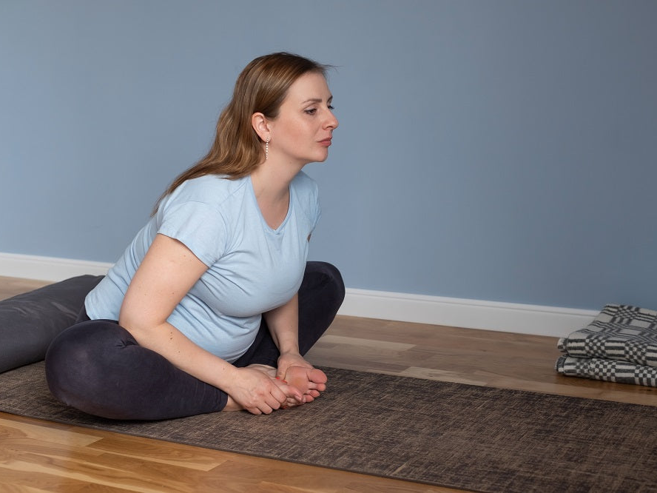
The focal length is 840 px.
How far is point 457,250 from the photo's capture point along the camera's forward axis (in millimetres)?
3080

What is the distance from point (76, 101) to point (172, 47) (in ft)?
1.76

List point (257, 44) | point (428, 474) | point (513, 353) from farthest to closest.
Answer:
point (257, 44) → point (513, 353) → point (428, 474)

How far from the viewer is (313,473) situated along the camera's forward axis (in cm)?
164

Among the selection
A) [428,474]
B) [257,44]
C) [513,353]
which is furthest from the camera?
[257,44]

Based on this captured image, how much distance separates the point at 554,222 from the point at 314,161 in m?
1.27

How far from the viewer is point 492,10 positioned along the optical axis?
115 inches

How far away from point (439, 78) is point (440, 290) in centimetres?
78

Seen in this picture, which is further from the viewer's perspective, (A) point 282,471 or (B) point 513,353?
(B) point 513,353

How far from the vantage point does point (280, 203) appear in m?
2.04

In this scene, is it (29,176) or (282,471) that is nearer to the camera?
(282,471)

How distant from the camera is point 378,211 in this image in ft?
10.4

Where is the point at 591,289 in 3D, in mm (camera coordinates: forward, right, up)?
(2911, 912, -150)

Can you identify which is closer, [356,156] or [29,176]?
[356,156]

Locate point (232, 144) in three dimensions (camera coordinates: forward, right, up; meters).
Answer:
(1.98, -0.22, 0.24)

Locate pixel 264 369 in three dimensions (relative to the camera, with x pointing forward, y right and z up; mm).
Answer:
(2131, -162, -309)

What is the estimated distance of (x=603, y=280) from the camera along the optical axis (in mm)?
2891

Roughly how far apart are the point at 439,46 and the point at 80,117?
5.35 feet

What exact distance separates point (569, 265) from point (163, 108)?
175cm

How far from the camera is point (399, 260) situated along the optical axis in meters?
3.18

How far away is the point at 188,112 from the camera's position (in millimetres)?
3467

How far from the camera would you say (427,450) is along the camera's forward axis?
5.74ft

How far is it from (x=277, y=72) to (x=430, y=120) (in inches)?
48.6
